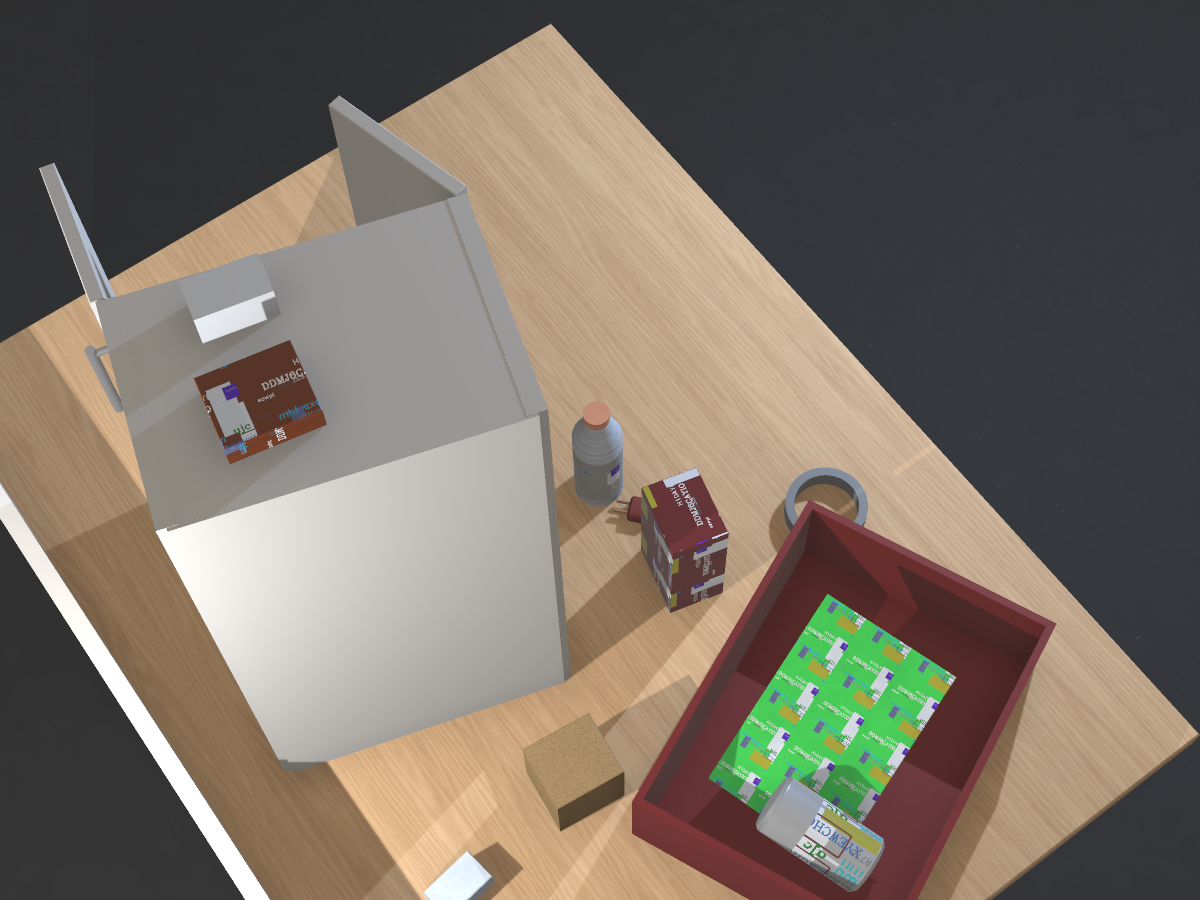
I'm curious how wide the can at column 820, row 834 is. 6 cm
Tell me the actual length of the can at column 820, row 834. 13 cm
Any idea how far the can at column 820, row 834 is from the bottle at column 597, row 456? 49 cm
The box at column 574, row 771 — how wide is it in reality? 9 cm
